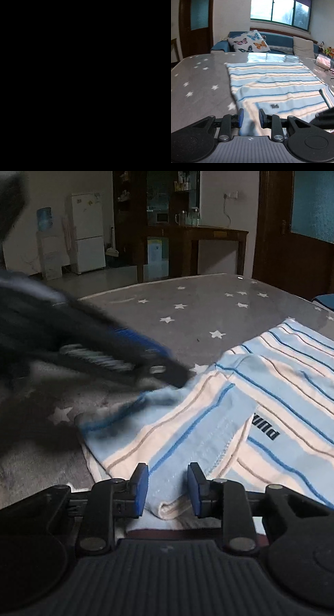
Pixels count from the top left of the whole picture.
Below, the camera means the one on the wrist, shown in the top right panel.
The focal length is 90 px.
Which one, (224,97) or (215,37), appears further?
(215,37)

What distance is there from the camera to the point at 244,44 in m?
1.45

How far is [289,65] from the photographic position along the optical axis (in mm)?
478

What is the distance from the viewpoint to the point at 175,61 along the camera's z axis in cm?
179.7

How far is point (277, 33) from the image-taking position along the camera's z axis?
6.917ft

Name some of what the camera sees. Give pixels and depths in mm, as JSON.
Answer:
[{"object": "blue sofa", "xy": [275, 37], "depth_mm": 1786}, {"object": "grey star-print table", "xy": [187, 87], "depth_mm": 269}, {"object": "butterfly cushion", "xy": [249, 41], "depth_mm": 1488}, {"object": "pink bag", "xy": [324, 61], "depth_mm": 526}]

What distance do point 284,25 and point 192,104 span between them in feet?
9.39

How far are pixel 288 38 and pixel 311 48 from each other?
2.083ft

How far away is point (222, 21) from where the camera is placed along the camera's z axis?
158.3 centimetres

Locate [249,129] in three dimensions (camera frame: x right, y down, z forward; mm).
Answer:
(-7, 97, 170)

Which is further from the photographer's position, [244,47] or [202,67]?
[244,47]

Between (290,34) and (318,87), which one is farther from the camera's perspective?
(290,34)

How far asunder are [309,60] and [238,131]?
2.383 ft

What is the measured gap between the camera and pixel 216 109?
213 millimetres

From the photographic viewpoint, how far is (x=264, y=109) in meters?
0.22

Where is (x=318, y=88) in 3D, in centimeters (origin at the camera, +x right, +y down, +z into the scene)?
(27.5, 2.4, 31.8)

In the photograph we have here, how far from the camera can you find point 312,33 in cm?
225.9

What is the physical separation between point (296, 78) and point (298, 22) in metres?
3.02
